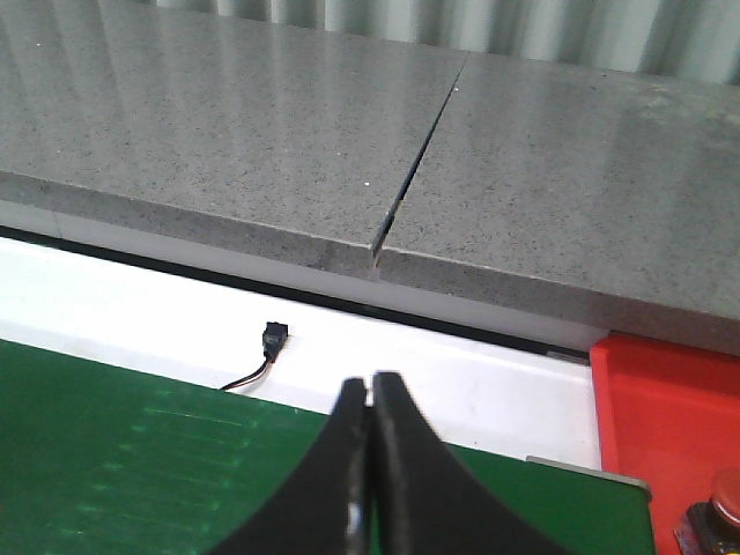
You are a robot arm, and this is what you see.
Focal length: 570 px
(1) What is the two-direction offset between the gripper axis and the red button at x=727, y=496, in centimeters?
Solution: 22.2 cm right, 19.1 cm down
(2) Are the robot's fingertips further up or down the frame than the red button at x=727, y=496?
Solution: up
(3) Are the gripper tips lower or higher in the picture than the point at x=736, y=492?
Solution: higher
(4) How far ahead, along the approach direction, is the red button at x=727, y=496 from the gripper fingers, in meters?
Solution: roughly 0.189 m
